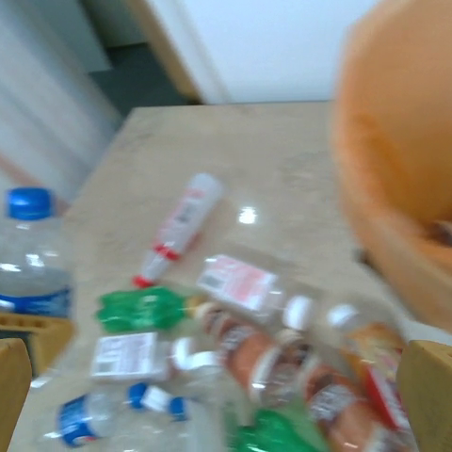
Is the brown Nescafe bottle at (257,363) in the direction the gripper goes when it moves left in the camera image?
no
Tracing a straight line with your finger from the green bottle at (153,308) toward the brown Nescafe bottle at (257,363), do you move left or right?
right
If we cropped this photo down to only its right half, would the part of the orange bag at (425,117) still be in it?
yes
